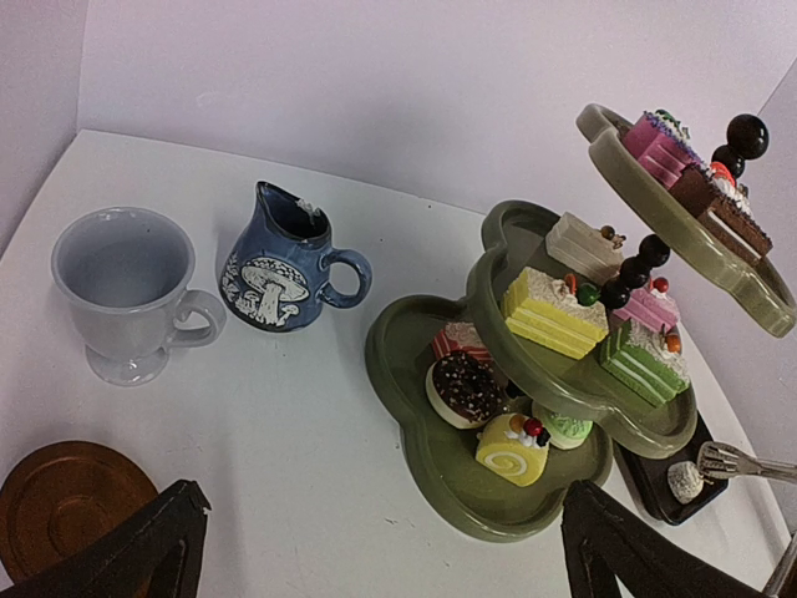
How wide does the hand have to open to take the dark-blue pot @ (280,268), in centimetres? That'd be about 11.3 cm.
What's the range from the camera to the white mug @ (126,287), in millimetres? Around 251 mm.
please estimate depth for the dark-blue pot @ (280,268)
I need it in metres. 0.307 m or so.
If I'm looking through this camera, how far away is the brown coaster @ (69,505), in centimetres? The depth is 17.5 cm.
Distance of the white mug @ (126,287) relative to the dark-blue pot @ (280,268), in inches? Straight line: 4.5 in.
